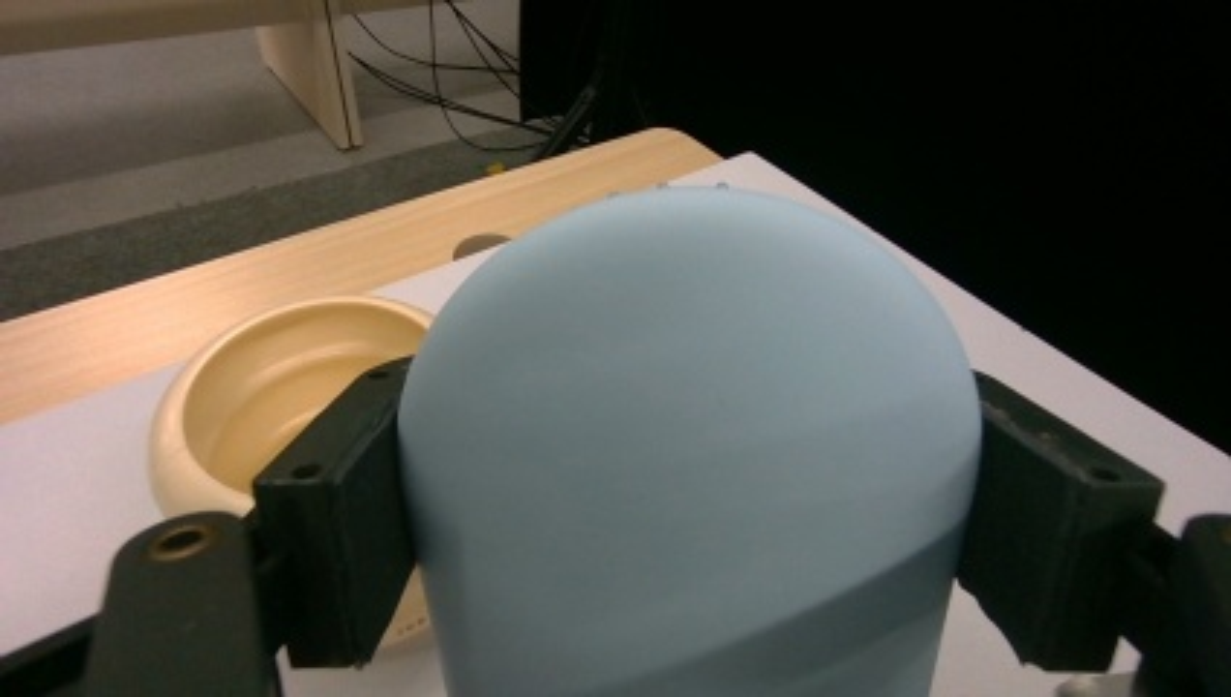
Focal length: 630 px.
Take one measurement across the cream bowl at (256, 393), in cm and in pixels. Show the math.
Real span ≈ 8.7 cm
Edge pixels: (155, 495), (363, 297)
Apparent span = √((363 − 155)² + (495 − 297)²) = 287 px
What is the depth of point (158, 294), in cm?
37.7
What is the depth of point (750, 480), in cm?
7.1
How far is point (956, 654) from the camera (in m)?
0.270
